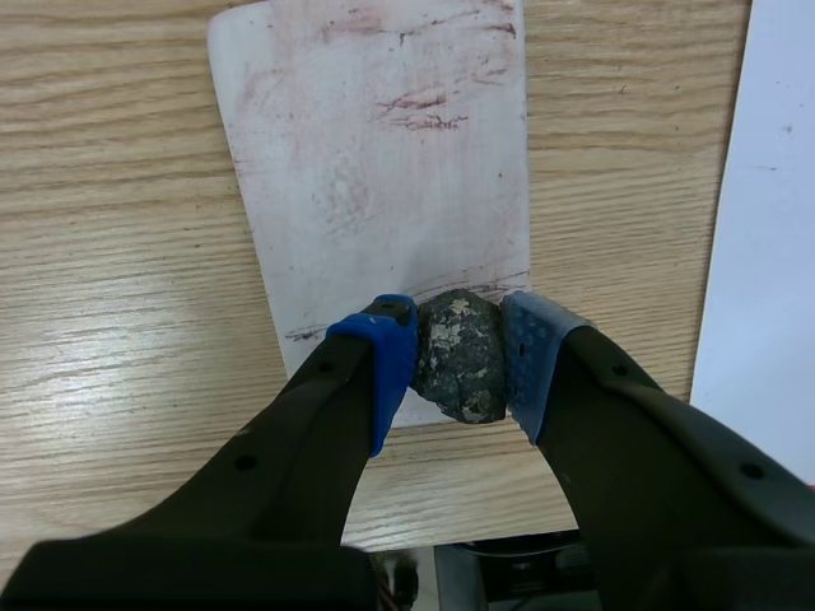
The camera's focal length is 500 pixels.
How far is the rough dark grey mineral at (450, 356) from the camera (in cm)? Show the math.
True size ≈ 2.2 cm
Edges: (418, 356), (503, 356)
Size in the image = 503 − 418 = 85 px
Depth = focal length × true size / size in the image = 500 × 2.2 / 85 = 12.9 cm
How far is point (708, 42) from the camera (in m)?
0.105
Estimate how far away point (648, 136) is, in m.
0.113
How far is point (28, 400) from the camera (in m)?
0.133
